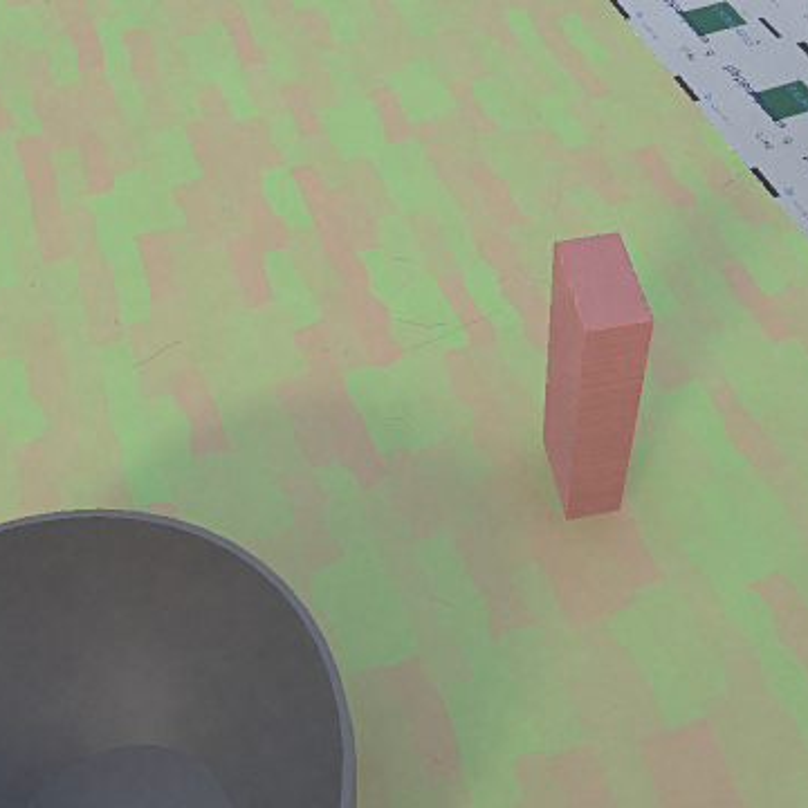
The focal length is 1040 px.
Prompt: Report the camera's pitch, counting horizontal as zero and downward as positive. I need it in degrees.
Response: 54

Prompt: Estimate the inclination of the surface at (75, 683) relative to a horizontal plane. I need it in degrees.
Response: 46

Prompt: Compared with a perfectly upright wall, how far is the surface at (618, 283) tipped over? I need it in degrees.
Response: 90

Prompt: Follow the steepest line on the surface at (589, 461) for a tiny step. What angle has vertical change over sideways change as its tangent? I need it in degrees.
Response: 90

